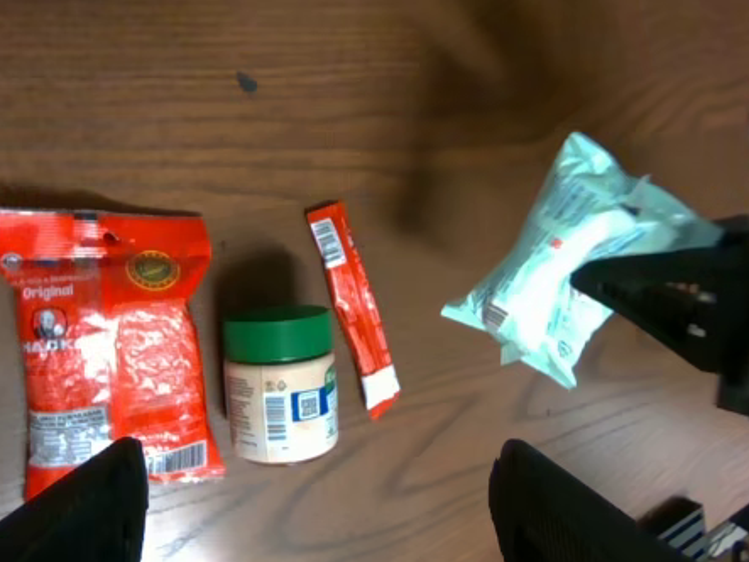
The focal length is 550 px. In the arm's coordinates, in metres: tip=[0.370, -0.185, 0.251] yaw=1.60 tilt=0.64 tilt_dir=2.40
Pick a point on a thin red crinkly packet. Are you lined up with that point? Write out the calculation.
Thin red crinkly packet: pixel (102, 271)
Spot straight below the gripper: (120, 331)
Offset right in the picture ≈ -0.008 m
Offset up in the picture ≈ 0.032 m
Picture right, in the arm's axes = (cos(yaw), sin(yaw)) = (cos(1.60), sin(1.60)) = (-0.029, 1.000)
Picture up, in the arm's axes = (-sin(yaw), cos(yaw)) = (-1.000, -0.029)
Move = offset right × picture right + offset up × picture up = -0.008 × (-0.029, 1.000) + 0.032 × (-1.000, -0.029) = (-0.032, -0.009) m
Goal = tip + move = (0.370, -0.185) + (-0.032, -0.009) = (0.338, -0.194) m
Distance to move = √((-0.032)² + (-0.009)²) = 0.033 m
Lined up (within 0.02 m)? 0.033 ≥ 0.02, so no
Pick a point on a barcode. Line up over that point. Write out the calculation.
Barcode: pixel (323, 231)
Spot straight below the gripper: (120, 331)
Offset right in the picture ≈ 0.137 m
Offset up in the picture ≈ 0.060 m
Picture right, in the arm's axes = (cos(yaw), sin(yaw)) = (cos(1.60), sin(1.60)) = (-0.029, 1.000)
Picture up, in the arm's axes = (-sin(yaw), cos(yaw)) = (-1.000, -0.029)
Move = offset right × picture right + offset up × picture up = 0.137 × (-0.029, 1.000) + 0.060 × (-1.000, -0.029) = (-0.064, 0.135) m
Goal = tip + move = (0.370, -0.185) + (-0.064, 0.135) = (0.306, -0.050) m
Distance to move = √((-0.064)² + 0.135²) = 0.149 m
Lined up before the move (within 0.02 m)? 0.149 ≥ 0.02, so no
